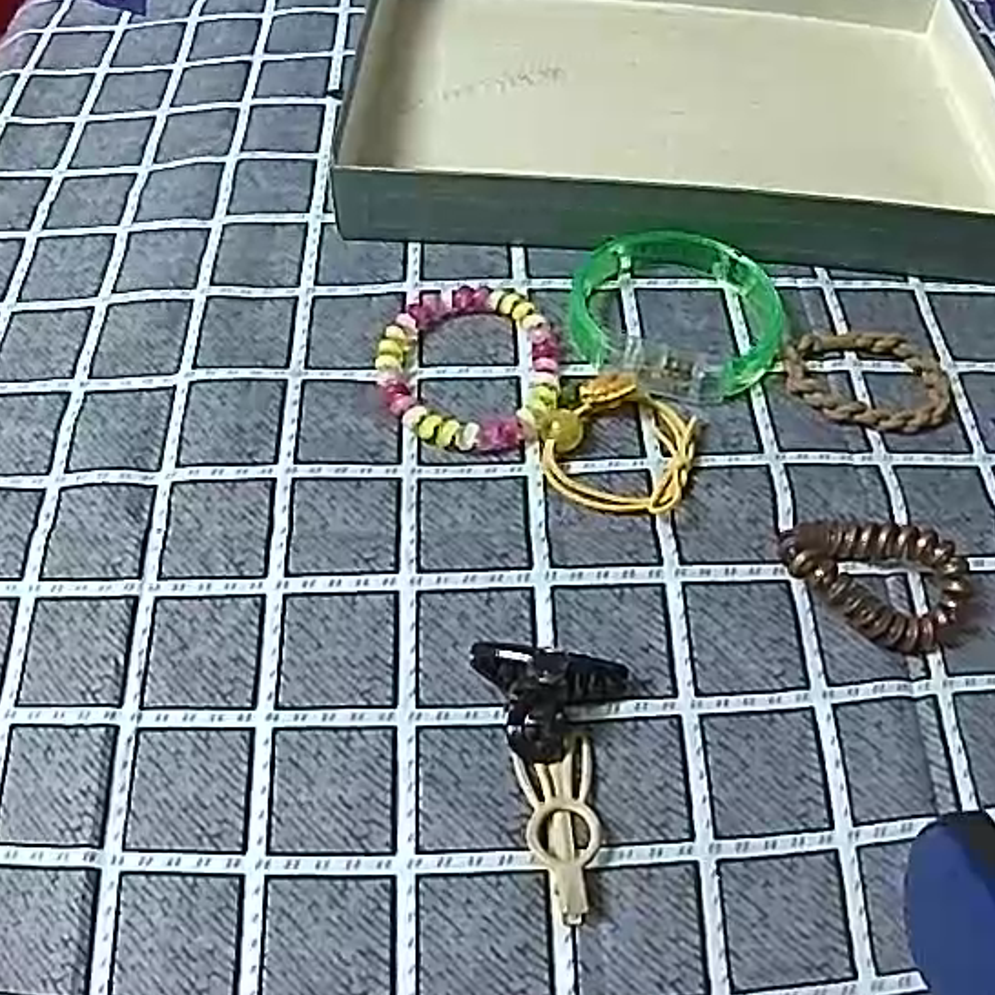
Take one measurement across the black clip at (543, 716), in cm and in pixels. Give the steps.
Actual span ~ 3.1 cm
Endpoints: (537, 765), (553, 649)
Apparent span = sqrt((553 - 537)**2 + (765 - 649)**2) = 117 px
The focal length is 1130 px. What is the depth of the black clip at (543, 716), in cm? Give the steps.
Distance from the camera = focal length * actual span / apparent span = 1130 * 3.1 / 117 = 29.9 cm
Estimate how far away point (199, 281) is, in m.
0.414
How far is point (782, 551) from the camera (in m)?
0.329
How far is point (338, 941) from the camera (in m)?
0.268
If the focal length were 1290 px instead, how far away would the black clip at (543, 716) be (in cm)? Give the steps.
Distance from the camera = focal length * actual span / apparent span = 1290 * 3.1 / 117 = 34.2 cm
